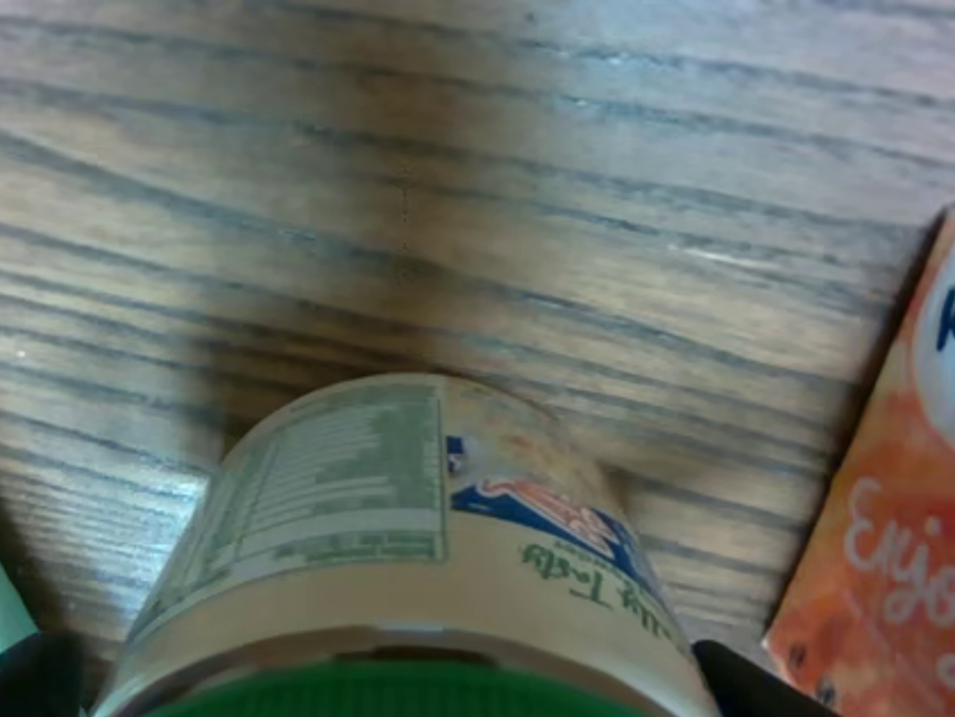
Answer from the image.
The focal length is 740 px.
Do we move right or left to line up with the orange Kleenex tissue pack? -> right
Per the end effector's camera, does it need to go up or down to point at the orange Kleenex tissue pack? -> up
